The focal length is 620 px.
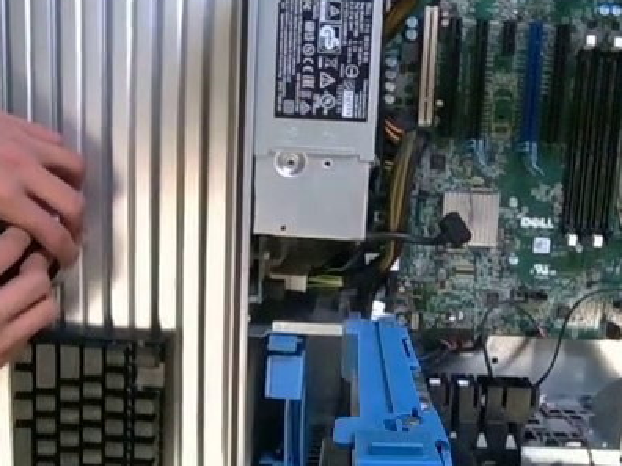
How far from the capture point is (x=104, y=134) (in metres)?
0.520

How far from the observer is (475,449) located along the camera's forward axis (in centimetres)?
41.8

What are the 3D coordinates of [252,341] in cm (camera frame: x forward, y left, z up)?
(36.6, 3.5, -6.4)

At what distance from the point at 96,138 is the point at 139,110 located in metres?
0.042

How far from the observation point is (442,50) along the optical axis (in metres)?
0.479

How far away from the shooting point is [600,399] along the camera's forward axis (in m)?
0.453

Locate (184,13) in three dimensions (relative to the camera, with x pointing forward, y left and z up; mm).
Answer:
(506, 99, 172)

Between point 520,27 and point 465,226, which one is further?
point 520,27

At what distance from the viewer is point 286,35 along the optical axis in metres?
0.339

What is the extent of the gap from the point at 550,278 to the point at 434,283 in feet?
0.312

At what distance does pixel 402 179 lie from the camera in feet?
1.334

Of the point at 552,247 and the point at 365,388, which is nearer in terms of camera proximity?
the point at 365,388

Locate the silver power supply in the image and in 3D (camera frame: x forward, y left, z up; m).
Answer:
(308, 90), at (0.340, 0.001, 0.076)

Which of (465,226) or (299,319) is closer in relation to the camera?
(299,319)

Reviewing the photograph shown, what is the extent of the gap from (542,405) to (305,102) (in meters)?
0.331

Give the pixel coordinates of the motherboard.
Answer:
(583, 137)

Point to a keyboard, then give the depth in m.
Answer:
(88, 451), 0.504 m

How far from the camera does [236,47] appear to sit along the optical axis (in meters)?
0.508

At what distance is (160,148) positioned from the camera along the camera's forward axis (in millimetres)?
518

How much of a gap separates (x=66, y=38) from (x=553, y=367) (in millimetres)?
481
